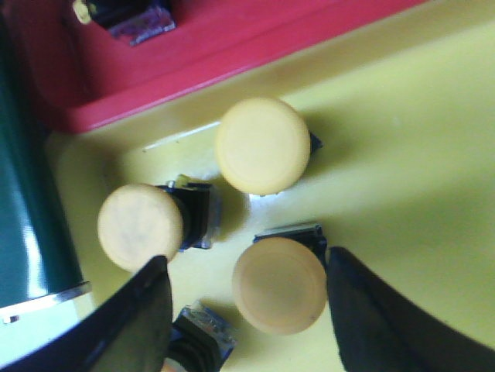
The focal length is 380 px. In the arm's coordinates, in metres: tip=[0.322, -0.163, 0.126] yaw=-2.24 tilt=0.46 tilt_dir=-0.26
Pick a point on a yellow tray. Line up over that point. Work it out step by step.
Yellow tray: pixel (396, 96)
Where the gripper would land: (273, 260)
Gap right in the picture ~ 0.062 m
Gap up in the picture ~ 0.081 m
Picture right, in the arm's axes = (cos(yaw), sin(yaw)) = (cos(-2.24), sin(-2.24)) = (-0.620, -0.784)
Picture up, in the arm's axes = (-sin(yaw), cos(yaw)) = (0.784, -0.620)
Move = gap right * picture right + gap up * picture up = 0.062 * (-0.620, -0.784) + 0.081 * (0.784, -0.620) = (0.025, -0.099) m
New position = tip + move = (0.322, -0.163) + (0.025, -0.099) = (0.347, -0.262) m
Distance to move = sqrt(0.025**2 + (-0.099)**2) = 0.102 m
Already lined up (within 0.02 m)? 0.102 >= 0.02, so no
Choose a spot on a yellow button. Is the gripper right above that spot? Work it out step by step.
Yellow button: pixel (261, 142)
Where the gripper would land: (273, 260)
Gap right in the picture ~ -0.002 m
Gap up in the picture ~ 0.048 m
Picture right, in the arm's axes = (cos(yaw), sin(yaw)) = (cos(-2.24), sin(-2.24)) = (-0.620, -0.784)
Picture up, in the arm's axes = (-sin(yaw), cos(yaw)) = (0.784, -0.620)
Move = gap right * picture right + gap up * picture up = -0.002 * (-0.620, -0.784) + 0.048 * (0.784, -0.620) = (0.039, -0.028) m
New position = tip + move = (0.322, -0.163) + (0.039, -0.028) = (0.361, -0.191) m
Distance to move = sqrt(0.039**2 + (-0.028)**2) = 0.048 m
Lined up (within 0.02 m)? 0.048 >= 0.02, so no
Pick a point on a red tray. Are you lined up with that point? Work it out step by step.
Red tray: pixel (88, 80)
Where the gripper would land: (273, 260)
Gap right in the picture ~ -0.130 m
Gap up in the picture ~ 0.106 m
Picture right, in the arm's axes = (cos(yaw), sin(yaw)) = (cos(-2.24), sin(-2.24)) = (-0.620, -0.784)
Picture up, in the arm's axes = (-sin(yaw), cos(yaw)) = (0.784, -0.620)
Move = gap right * picture right + gap up * picture up = -0.130 * (-0.620, -0.784) + 0.106 * (0.784, -0.620) = (0.164, 0.036) m
New position = tip + move = (0.322, -0.163) + (0.164, 0.036) = (0.486, -0.127) m
Distance to move = sqrt(0.164**2 + 0.036**2) = 0.168 m
Lined up (within 0.02 m)? 0.168 >= 0.02, so no
